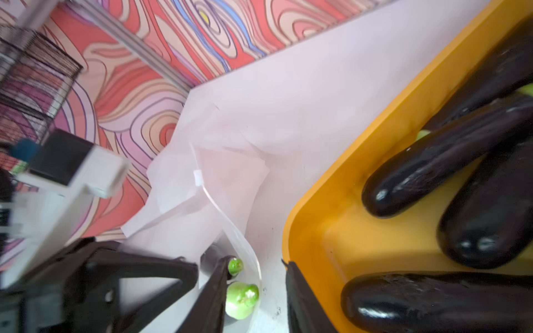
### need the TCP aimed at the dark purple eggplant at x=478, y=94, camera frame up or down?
up

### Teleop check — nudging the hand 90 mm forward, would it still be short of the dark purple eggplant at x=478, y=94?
Yes.

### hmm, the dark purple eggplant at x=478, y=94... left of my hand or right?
right

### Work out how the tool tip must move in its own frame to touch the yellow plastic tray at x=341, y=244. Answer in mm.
98 right, 88 down, 96 forward

